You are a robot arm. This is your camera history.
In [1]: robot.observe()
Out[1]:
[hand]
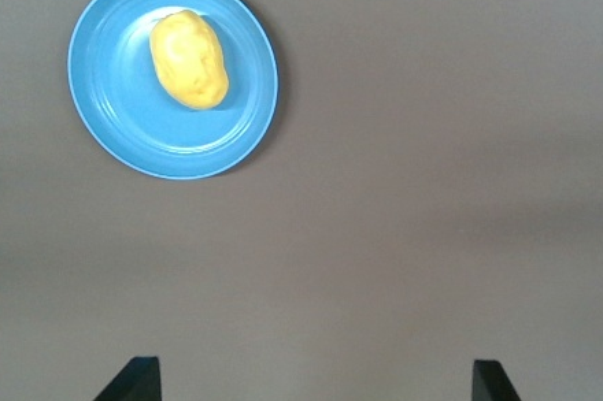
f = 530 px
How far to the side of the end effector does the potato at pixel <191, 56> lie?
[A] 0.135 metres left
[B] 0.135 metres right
A
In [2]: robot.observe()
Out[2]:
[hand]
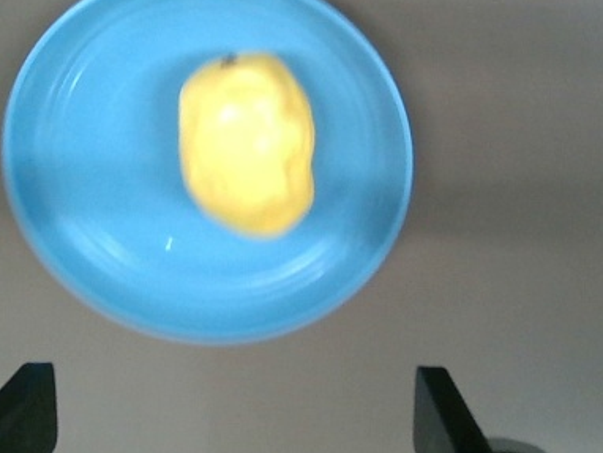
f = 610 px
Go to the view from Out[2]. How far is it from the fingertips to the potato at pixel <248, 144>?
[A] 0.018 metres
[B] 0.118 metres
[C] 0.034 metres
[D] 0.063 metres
B
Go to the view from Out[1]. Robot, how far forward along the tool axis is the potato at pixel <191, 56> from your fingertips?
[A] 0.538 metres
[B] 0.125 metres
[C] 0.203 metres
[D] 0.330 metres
D
